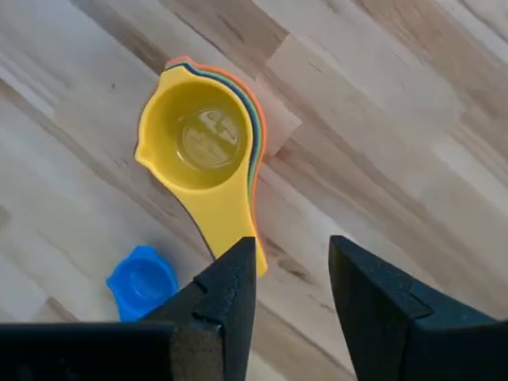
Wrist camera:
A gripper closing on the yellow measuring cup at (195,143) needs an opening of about 3.6 in.
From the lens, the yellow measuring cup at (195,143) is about 9.9 in away.
